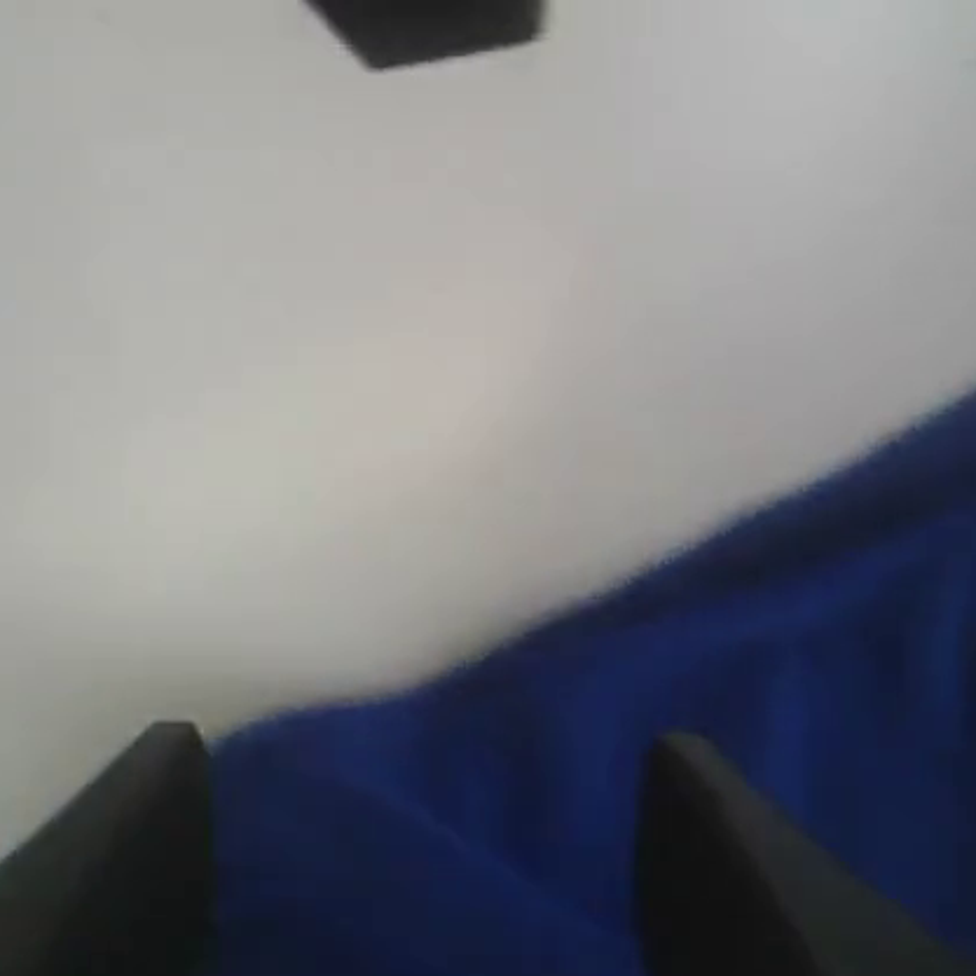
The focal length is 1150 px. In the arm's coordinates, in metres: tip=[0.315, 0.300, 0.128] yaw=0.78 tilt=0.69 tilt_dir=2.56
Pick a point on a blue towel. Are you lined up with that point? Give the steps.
Blue towel: pixel (780, 775)
Where the gripper would land if it went straight down: (507, 861)
Gap right in the image ≈ 0.056 m
Gap up in the image ≈ 0.018 m
Image right, in the arm's axes = (cos(yaw), sin(yaw)) = (cos(0.78), sin(0.78)) = (0.711, 0.703)
Image up, in the arm's axes = (-sin(yaw), cos(yaw)) = (-0.703, 0.711)
Move = gap right × image right + gap up × image up = 0.056 × (0.711, 0.703) + 0.018 × (-0.703, 0.711) = (0.027, 0.052) m
Target = tip + move = (0.315, 0.300) + (0.027, 0.052) = (0.342, 0.352) m
Distance to move = √(0.027² + 0.052²) = 0.059 m
Lined up (within 0.02 m)? 0.059 ≥ 0.02, so no
